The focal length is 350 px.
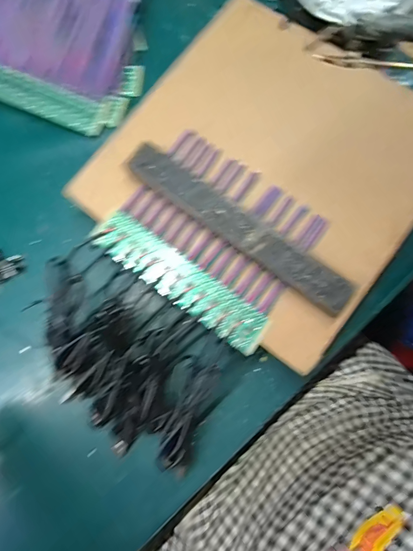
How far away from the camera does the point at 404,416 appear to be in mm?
343

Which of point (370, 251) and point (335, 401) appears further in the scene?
point (335, 401)

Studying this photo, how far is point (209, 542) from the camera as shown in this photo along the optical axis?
315 millimetres

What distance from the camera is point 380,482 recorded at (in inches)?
9.40

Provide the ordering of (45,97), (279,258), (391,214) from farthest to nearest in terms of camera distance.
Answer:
(45,97) > (391,214) > (279,258)

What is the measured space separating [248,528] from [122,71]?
1.448 feet

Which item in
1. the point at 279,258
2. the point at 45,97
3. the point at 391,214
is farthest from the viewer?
the point at 45,97

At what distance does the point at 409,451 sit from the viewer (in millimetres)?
245

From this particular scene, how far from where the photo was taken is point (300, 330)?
0.282m

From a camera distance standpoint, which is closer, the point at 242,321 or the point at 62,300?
the point at 242,321

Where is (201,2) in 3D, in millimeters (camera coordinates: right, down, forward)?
(-5, -299, 387)

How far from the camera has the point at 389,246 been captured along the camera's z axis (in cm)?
29.0

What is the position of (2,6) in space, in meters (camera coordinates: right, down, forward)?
(-0.214, -0.282, 0.370)

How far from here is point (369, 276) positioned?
0.288 metres

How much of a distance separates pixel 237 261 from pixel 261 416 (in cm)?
13.9

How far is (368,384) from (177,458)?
228 mm

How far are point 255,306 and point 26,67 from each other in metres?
0.332

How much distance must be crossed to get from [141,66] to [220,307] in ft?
0.872

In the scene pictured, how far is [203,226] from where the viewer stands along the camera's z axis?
29.8 cm

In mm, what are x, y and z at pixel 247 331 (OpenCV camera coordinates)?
(32, 44, 280)

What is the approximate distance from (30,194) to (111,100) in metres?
0.124

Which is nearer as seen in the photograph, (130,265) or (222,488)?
(130,265)

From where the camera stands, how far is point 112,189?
0.307 m
